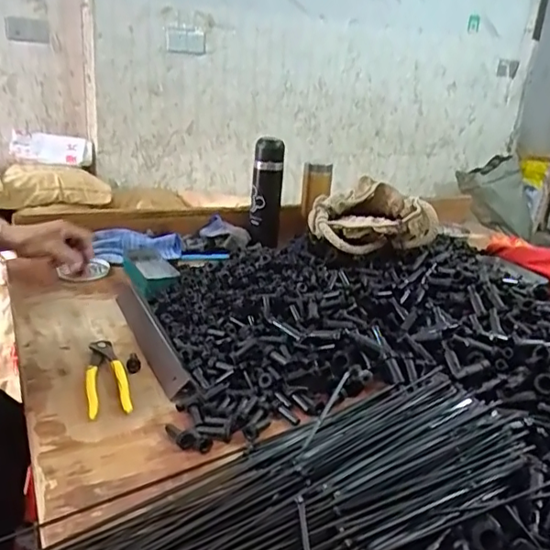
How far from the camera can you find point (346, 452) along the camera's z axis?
1.723ft

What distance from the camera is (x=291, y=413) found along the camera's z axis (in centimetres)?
66.3

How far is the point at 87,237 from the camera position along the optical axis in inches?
35.88

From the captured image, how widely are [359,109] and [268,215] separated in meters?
1.829

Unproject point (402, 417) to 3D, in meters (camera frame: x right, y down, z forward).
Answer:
(0.131, 0.146, 0.576)

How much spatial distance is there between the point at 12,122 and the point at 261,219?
190.9cm

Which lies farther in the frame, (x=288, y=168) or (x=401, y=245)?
(x=288, y=168)

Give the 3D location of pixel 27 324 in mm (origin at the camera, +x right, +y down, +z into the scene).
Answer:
(-361, 71, 818)

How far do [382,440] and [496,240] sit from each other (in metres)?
0.755

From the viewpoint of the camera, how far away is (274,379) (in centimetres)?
69.9

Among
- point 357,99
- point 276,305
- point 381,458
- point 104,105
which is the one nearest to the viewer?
point 381,458

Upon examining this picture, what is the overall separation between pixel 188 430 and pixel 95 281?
479 mm

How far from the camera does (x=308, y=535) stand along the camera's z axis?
1.462 ft

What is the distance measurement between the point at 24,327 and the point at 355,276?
0.535 metres

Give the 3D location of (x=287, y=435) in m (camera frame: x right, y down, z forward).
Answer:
(0.014, 0.179, 0.627)

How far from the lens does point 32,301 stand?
892 mm

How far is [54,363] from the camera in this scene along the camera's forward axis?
734mm

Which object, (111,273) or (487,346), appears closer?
(487,346)

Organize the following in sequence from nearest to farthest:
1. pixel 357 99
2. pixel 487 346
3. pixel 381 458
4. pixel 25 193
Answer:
pixel 381 458, pixel 487 346, pixel 25 193, pixel 357 99

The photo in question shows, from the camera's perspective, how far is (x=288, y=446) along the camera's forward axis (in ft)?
1.979

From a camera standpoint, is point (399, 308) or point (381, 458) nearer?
point (381, 458)

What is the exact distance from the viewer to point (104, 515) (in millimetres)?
509

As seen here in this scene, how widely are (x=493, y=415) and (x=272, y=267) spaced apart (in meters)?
0.472
